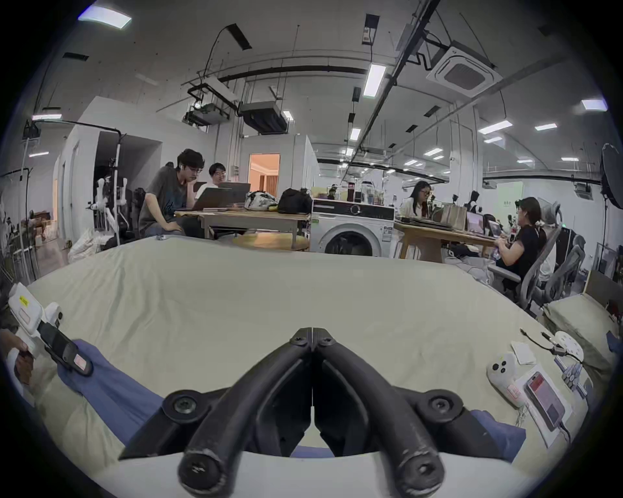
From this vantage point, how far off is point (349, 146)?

7.235 meters.

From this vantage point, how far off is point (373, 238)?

1.246 meters.

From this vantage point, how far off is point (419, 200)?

1.888 meters.

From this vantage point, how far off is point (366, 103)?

5.522 meters.

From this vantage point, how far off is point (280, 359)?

0.076 meters.

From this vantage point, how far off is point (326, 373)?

0.076 meters.

